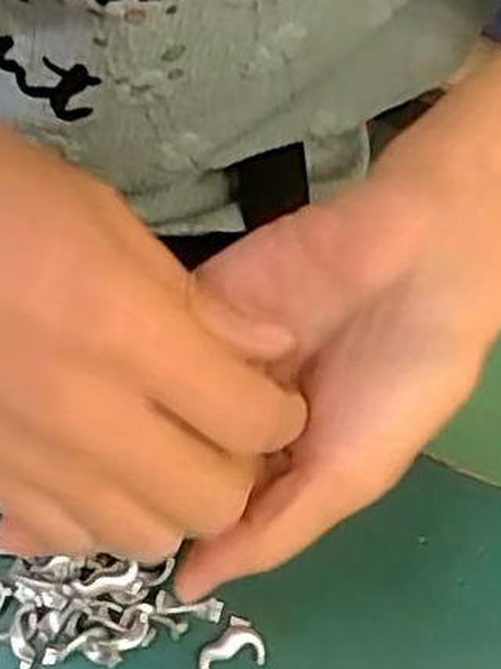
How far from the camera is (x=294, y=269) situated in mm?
228

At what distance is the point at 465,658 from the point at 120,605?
0.350ft

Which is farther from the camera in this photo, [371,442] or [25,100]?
[25,100]

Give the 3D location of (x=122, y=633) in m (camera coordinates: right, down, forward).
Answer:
(-0.038, 0.089, 0.256)

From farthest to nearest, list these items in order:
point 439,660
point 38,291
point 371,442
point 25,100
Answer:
point 25,100 → point 439,660 → point 371,442 → point 38,291

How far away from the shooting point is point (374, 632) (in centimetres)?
26.4

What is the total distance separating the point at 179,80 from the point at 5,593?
0.167 meters

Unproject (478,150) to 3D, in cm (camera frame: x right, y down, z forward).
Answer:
(5.7, -4.5, 23.9)

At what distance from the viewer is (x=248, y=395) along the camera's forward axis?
0.189 m

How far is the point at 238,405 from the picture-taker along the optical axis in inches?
7.38

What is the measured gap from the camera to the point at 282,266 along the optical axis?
0.230 m

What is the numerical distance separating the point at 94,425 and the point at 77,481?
0.018 m

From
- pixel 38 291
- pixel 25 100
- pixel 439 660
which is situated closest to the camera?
pixel 38 291

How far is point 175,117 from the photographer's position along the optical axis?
12.66 inches

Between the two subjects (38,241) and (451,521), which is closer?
(38,241)

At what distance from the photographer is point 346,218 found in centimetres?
22.9

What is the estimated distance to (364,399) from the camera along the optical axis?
0.209 meters

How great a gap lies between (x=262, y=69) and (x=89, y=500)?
6.92 inches

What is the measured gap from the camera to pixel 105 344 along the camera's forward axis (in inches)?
6.84

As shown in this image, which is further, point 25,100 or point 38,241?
point 25,100

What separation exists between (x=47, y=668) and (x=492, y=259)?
0.169 m

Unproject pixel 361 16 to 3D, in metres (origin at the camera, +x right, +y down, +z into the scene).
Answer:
(0.037, -0.106, 0.326)

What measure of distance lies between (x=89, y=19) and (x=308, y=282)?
0.307 ft
